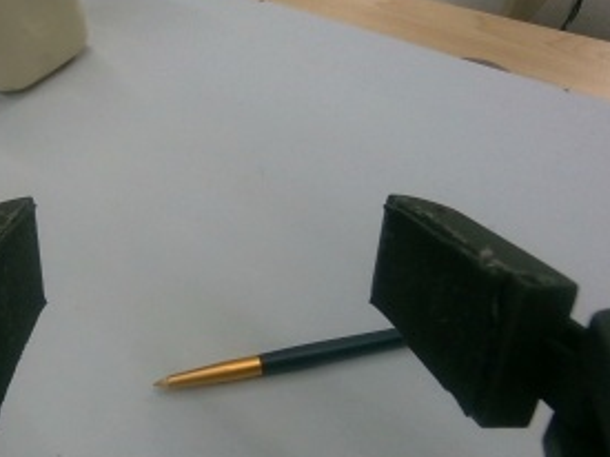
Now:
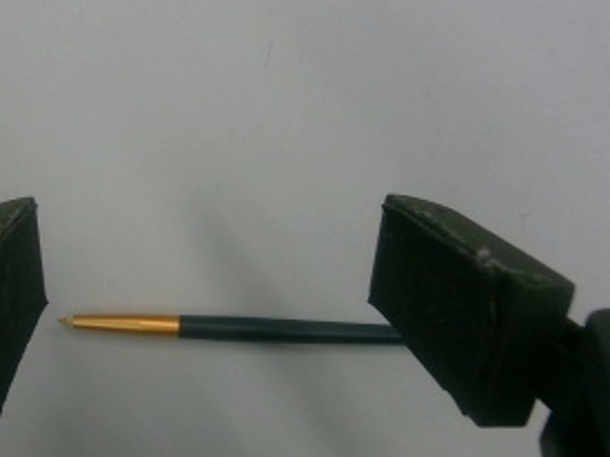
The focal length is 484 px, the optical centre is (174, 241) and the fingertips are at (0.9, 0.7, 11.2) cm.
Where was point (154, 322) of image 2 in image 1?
[237, 365]
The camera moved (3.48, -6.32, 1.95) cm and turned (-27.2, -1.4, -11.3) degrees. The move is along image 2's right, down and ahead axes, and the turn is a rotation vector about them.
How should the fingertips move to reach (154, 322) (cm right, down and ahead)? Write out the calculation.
Match in image 1: (237, 365)
Lens distortion: small
Without the rotation = (237, 365) rotated by (27.2, 1.4, 11.3) degrees = (246, 144)
Disparity in y = 144 - 322 = -178 px
Pixels from centre = 144 - 241 = -97 px
Depth = (focal length · move down - pixels from centre · move ahead) / disparity = (484 · (-6.32) - (-97) · 1.95) / (-178) = (-3058.88 - (-189.15)) / (-178) = -2869.73 / (-178) = 16.1 cm
Right of the camera = (x - centre x) · depth / focal length = (154 - 174) · 16.1 / 484 = -0.7 cm
Down from the camera = (y - centre y) · depth / focal length = (322 - 241) · 16.1 / 484 = 2.7 cm
From the fingertips = (right, down, depth) - fingertips = (-0.7, 2.7, 16.1) - (0.9, 0.7, 11.2) = (-1.6, 2.0, 4.9) cm
Between the fingers? no
